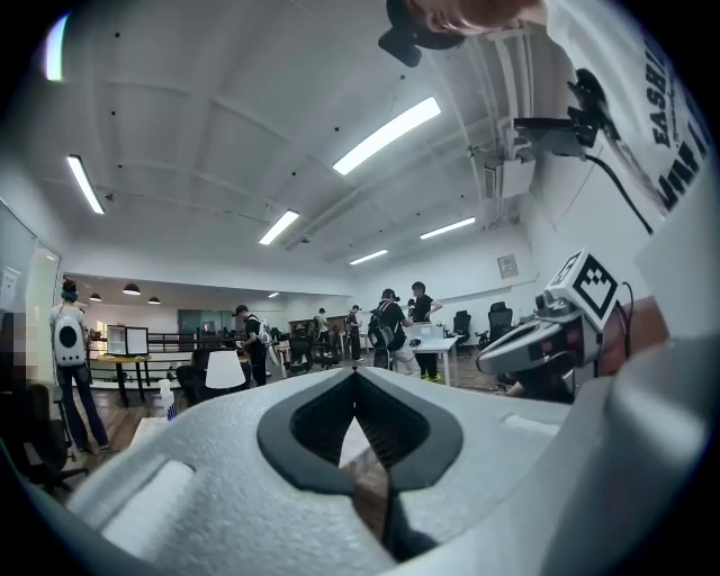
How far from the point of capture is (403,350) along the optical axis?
199.1 centimetres

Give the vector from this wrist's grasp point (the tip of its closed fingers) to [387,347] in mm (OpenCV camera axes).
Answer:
(361, 674, 1815)

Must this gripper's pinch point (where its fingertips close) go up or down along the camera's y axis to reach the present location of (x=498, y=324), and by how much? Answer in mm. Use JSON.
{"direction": "down", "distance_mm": 688}

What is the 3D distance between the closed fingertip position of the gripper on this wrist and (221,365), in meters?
0.990

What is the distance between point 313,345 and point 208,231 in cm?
356.5

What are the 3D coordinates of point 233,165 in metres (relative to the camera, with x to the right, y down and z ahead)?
(-2.009, -1.964, 2.085)

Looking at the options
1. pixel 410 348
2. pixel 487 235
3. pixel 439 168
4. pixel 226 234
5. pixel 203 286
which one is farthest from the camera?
pixel 487 235

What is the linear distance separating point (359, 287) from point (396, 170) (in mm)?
4149

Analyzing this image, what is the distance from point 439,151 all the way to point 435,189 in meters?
0.974

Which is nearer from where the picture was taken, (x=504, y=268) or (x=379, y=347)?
(x=379, y=347)

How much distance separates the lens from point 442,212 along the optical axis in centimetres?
363.1

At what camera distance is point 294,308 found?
580.2cm

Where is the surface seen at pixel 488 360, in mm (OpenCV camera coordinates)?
(153, 87, 159)

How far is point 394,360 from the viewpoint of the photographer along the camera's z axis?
6.623ft

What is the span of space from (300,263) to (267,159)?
312.8 centimetres

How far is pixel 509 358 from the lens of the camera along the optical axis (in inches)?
5.52

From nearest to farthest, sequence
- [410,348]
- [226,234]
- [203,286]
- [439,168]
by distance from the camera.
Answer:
[410,348], [439,168], [203,286], [226,234]

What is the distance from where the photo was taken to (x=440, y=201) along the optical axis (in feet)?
10.855

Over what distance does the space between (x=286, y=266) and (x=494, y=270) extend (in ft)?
18.622

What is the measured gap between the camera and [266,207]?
10.314ft

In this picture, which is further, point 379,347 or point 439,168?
point 439,168

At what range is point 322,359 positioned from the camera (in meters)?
3.346

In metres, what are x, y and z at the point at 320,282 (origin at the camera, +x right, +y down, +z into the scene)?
(-1.151, -0.084, 5.344)

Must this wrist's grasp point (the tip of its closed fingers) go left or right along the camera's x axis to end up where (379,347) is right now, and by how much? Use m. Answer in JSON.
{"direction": "right", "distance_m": 0.292}

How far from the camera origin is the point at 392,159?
232.3cm

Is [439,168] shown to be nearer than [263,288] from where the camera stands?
Yes

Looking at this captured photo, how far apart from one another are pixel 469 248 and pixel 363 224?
2.989 metres
